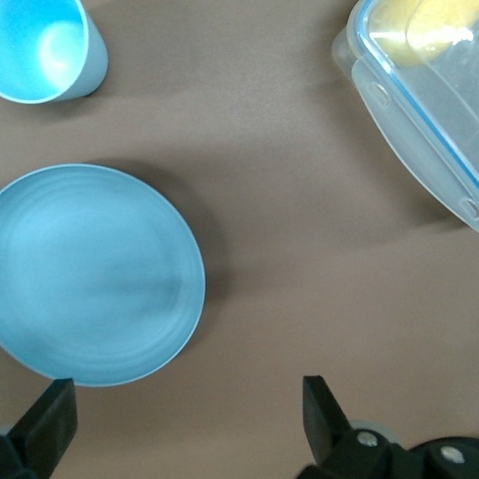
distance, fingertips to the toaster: not visible
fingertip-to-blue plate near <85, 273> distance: 0.21 m
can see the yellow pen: N
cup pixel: <29, 48>
